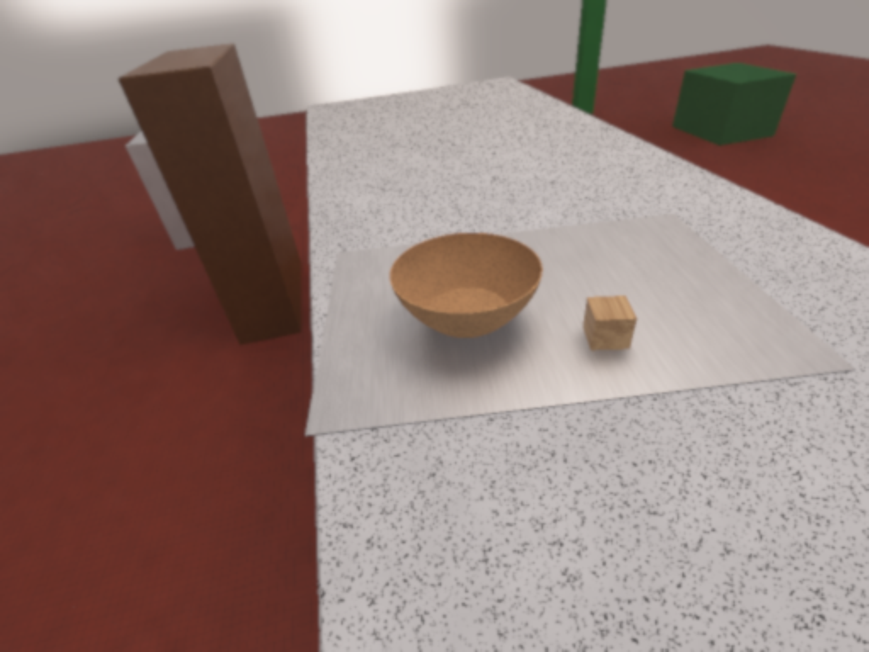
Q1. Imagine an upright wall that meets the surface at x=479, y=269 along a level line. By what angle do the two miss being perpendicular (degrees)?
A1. approx. 53 deg

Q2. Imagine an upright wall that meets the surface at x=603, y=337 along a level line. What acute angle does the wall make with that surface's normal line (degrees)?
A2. approx. 90 deg

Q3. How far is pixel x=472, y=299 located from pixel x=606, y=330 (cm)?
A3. approx. 13.5cm

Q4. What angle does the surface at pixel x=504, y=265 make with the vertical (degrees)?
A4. approx. 32 deg

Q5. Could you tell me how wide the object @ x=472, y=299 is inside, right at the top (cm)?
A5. approx. 13.5cm

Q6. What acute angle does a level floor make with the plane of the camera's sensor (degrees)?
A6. approx. 52 deg

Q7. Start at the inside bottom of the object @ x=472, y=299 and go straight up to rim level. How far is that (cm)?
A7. approx. 4.8cm

